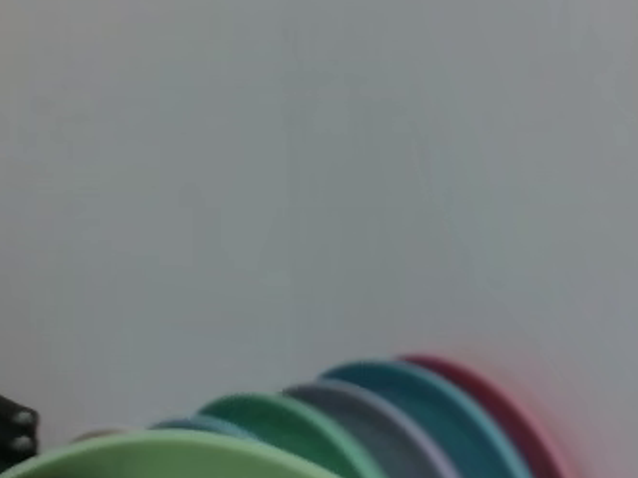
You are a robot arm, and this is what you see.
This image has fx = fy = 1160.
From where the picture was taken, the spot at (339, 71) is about 22 inches away.
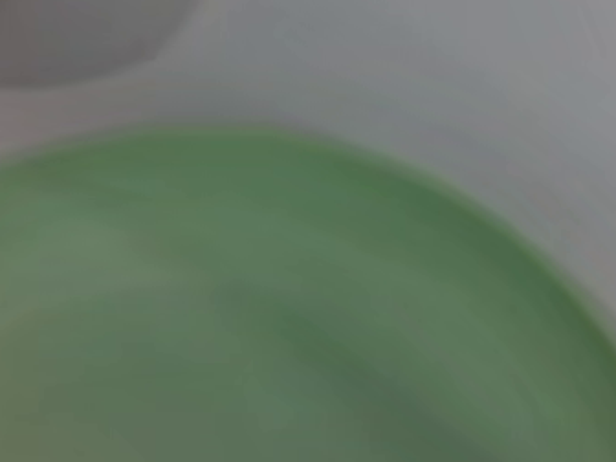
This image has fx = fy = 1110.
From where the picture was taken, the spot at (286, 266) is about 9 inches away.
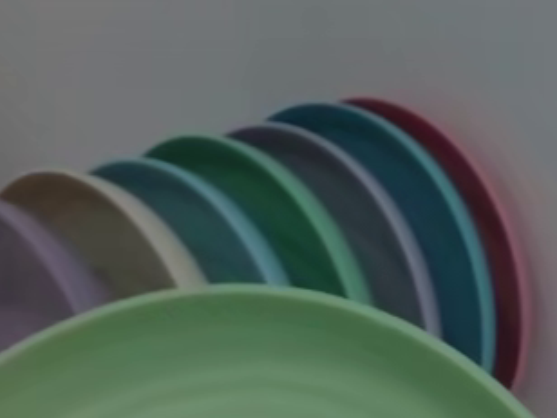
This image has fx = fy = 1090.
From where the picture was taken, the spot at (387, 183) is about 19 inches away.
